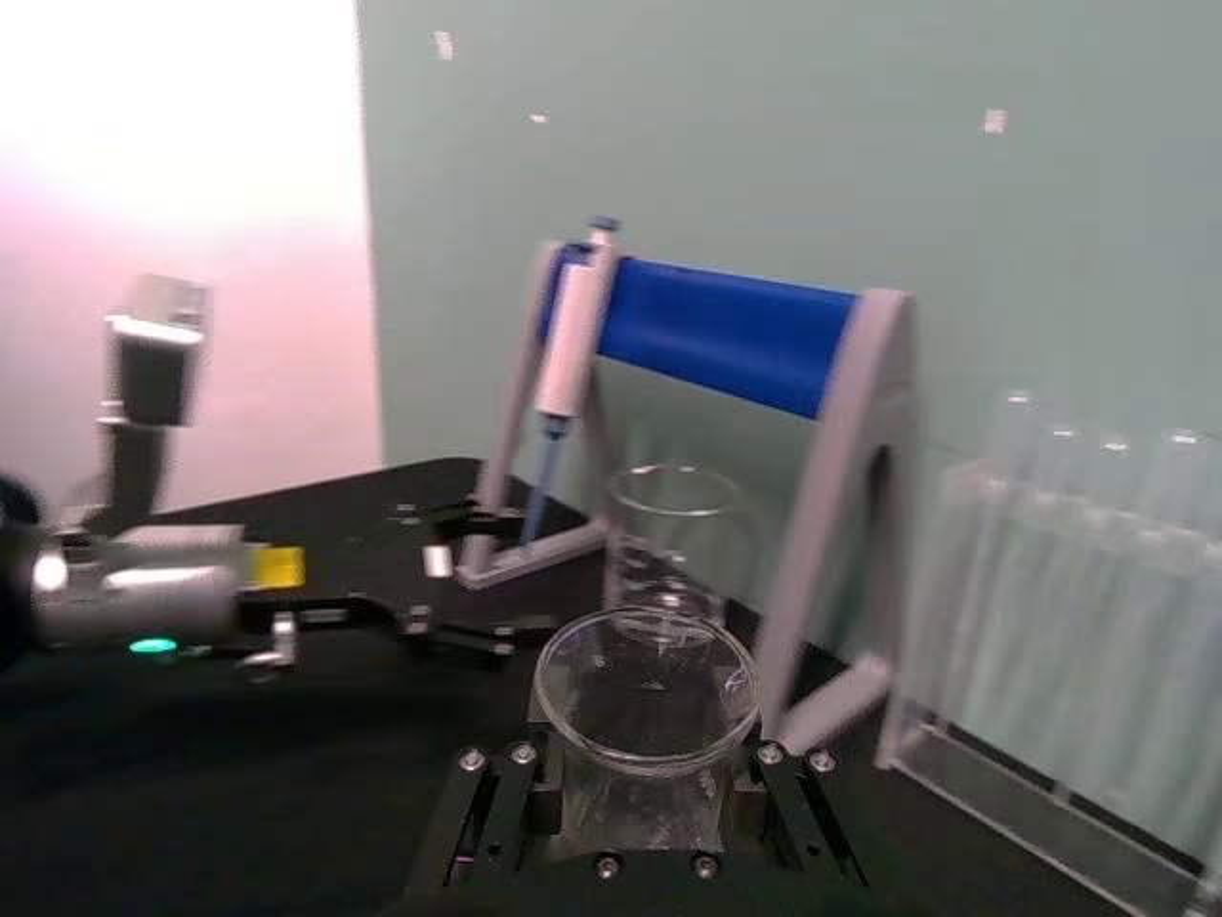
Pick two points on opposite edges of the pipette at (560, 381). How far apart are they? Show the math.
Real span ≈ 3.4 cm
Opposite edges: (539, 377), (588, 387)
Apparent span = √((588 - 539)² + (387 - 377)²) = 50 px
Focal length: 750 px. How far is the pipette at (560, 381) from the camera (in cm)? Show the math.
Depth = focal length · real span / apparent span = 750 · 3.4 / 50 = 51.0 cm
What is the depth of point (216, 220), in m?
0.901
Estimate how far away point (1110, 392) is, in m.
0.381
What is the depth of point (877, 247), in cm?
46.5
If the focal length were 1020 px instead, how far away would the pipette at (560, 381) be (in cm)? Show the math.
Depth = focal length · real span / apparent span = 1020 · 3.4 / 50 = 69.4 cm
